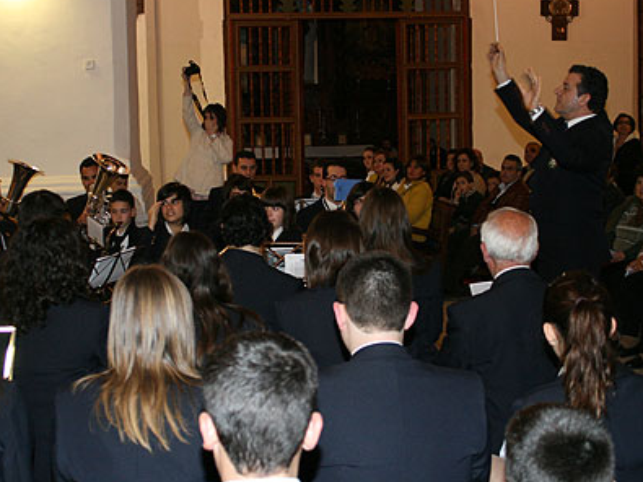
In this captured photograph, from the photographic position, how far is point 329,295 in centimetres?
371

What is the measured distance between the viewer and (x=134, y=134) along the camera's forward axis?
26.1 ft

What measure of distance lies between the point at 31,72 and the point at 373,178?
309 centimetres

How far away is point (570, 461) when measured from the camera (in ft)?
5.60

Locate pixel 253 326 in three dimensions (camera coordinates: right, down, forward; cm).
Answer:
(-24, 30, 346)

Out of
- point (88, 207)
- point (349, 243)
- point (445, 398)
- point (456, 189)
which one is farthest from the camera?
point (456, 189)

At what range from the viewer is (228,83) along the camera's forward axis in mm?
10881

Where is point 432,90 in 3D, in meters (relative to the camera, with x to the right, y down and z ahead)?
(1.33, -1.81, 11.83)

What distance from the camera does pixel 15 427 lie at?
270 cm

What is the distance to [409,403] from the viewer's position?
8.11ft

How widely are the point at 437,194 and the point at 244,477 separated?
8743mm

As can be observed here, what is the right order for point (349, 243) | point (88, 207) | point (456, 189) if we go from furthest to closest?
point (456, 189) → point (88, 207) → point (349, 243)

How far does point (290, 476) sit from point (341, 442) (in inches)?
31.0

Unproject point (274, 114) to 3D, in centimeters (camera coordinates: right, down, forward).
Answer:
(-55, -146, 1138)

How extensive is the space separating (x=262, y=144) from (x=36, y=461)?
763 cm

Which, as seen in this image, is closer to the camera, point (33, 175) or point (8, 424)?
point (8, 424)

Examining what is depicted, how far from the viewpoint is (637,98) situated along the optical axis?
12.1m

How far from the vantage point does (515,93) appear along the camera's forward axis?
4.40 meters

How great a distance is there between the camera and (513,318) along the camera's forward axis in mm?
3493

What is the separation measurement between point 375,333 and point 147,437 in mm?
630

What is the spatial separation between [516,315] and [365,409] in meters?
1.19

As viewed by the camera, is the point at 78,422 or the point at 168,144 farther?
the point at 168,144

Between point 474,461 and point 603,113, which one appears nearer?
point 474,461
